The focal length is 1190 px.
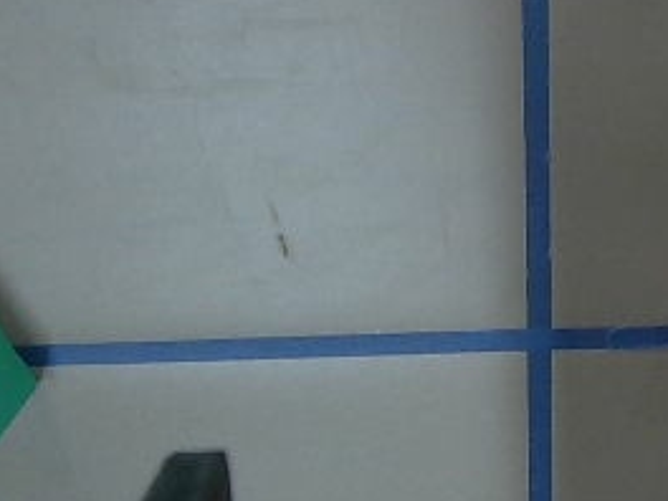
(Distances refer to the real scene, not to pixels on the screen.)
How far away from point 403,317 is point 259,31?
0.418 feet

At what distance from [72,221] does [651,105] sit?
9.08 inches

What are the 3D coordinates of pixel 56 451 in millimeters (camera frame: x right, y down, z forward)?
(-114, 84, 522)

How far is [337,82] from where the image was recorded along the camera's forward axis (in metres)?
0.45

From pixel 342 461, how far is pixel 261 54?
176mm

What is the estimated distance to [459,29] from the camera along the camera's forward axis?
1.435ft

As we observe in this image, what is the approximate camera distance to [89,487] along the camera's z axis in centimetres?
52.6

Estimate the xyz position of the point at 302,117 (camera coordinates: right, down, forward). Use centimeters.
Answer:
(-1.2, -5.1, 45.7)

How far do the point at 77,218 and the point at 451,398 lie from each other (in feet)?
0.55

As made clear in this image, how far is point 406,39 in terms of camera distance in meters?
0.44

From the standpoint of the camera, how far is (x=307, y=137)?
1.508ft

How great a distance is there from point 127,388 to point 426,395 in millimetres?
123

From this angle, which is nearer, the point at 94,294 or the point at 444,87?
the point at 444,87

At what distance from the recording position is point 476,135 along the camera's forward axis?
451 millimetres

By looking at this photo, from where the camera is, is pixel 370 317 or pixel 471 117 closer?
pixel 471 117

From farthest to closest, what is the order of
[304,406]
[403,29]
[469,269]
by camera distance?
[304,406] > [469,269] > [403,29]

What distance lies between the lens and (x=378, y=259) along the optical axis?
47.4cm

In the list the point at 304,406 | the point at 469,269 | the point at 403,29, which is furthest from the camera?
the point at 304,406

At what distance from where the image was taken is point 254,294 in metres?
0.49

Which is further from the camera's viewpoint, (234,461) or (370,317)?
(234,461)

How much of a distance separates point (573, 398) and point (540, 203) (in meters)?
0.09

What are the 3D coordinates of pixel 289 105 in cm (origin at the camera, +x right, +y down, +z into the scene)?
(-1.7, -5.6, 45.6)

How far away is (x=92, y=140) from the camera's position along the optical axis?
47.1 centimetres
